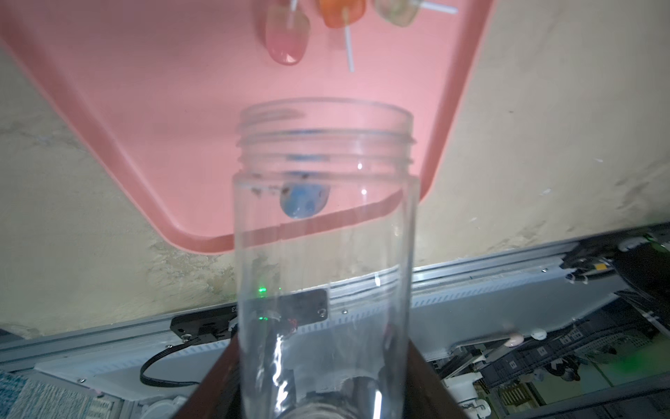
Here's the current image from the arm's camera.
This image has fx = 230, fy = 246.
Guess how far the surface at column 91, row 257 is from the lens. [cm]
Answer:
20.0 cm
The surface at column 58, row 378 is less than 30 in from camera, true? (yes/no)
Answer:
yes
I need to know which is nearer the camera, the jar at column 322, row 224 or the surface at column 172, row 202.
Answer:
the jar at column 322, row 224
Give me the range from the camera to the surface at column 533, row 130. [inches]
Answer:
7.6 in
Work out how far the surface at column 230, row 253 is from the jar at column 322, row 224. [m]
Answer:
0.192 m
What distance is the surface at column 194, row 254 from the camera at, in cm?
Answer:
22.1 cm
